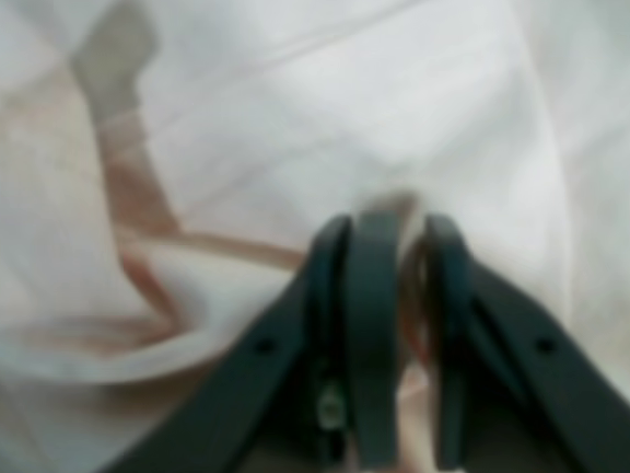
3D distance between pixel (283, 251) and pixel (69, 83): 5.9 centimeters.
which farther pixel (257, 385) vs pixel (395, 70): Pixel (395, 70).
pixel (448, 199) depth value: 12.2 centimeters.
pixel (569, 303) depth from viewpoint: 12.1 centimeters.
